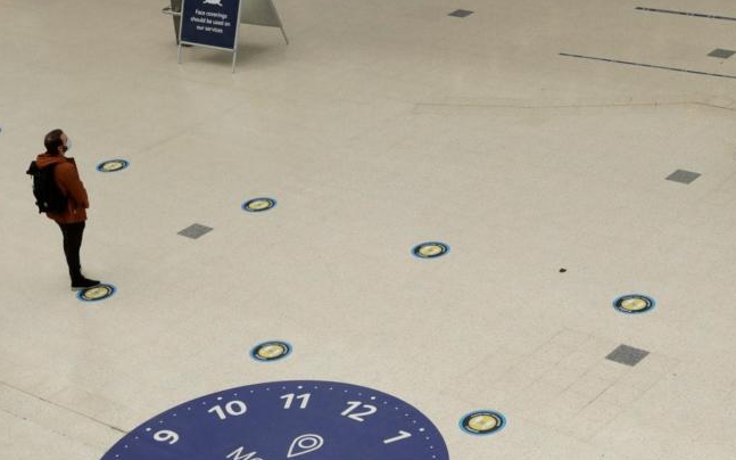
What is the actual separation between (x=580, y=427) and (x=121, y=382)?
9.55ft

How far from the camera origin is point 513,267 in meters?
10.1

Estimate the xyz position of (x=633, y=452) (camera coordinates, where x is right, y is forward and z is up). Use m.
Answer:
(1.46, 7.95, -1.22)

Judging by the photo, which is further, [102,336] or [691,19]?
[691,19]

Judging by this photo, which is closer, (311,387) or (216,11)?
(311,387)

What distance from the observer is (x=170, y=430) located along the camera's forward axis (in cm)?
858

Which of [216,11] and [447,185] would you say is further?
[216,11]

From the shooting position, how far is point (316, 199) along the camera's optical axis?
37.3 ft

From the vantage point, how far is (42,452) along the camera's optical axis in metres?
8.49

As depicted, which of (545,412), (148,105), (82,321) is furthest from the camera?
(148,105)

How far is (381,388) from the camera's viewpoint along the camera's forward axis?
28.8ft

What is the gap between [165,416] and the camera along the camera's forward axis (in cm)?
873

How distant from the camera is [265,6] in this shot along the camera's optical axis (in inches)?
567

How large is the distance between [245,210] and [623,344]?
11.7ft

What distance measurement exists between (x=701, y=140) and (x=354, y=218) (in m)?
3.00

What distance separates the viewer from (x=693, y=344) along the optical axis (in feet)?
29.3

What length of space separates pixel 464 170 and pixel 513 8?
4.18 metres

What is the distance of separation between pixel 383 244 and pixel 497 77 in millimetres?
3412

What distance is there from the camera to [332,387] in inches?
348

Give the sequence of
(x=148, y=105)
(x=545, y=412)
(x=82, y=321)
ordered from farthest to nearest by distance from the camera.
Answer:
(x=148, y=105), (x=82, y=321), (x=545, y=412)

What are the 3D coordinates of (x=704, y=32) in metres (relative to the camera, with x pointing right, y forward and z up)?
(3.31, 14.08, 1.94)

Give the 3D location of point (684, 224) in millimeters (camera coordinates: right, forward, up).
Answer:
(2291, 10423, 37)

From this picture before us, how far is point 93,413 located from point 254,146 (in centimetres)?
419
